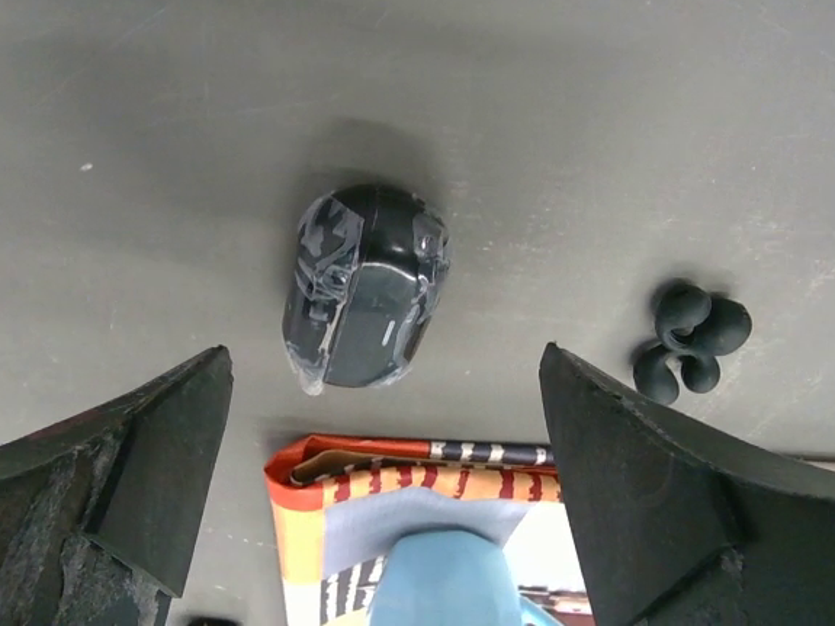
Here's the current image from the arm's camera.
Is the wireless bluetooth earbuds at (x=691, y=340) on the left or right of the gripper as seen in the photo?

right

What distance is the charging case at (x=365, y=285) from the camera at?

137mm

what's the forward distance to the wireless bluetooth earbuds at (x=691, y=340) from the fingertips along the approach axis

16mm

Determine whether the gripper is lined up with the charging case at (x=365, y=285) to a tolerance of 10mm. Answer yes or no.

no

